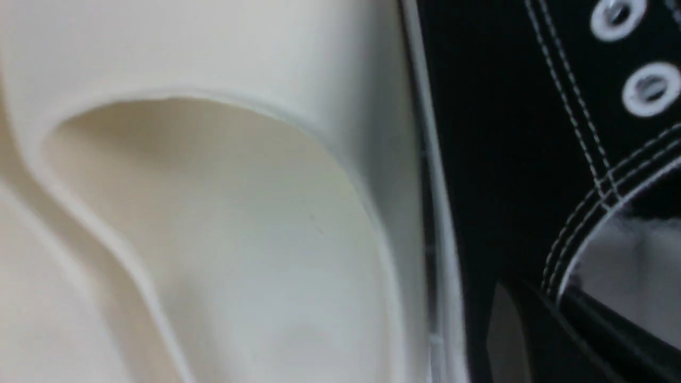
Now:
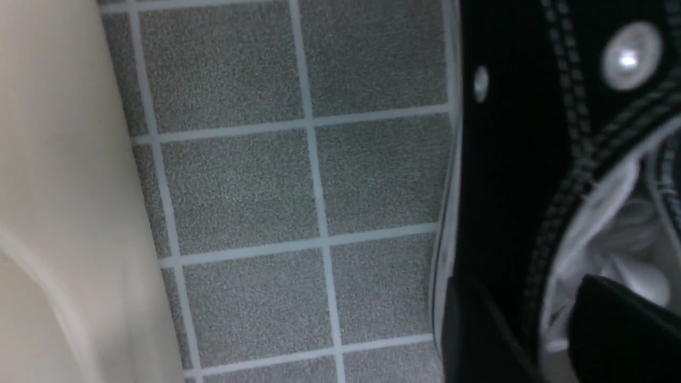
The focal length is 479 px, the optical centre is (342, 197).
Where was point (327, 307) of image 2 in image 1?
hidden
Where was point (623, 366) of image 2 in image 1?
on the gripper
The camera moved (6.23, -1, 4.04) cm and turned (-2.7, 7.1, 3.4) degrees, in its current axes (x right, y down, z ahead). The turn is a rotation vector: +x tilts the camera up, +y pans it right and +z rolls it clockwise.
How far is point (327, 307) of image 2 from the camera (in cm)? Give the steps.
Match in image 1: hidden, so can't triangulate
Estimated depth ~ 16.8 cm
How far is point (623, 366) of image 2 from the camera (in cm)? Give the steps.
Match in image 1: it moves with the camera, so can't triangulate
Estimated depth ~ 9.6 cm
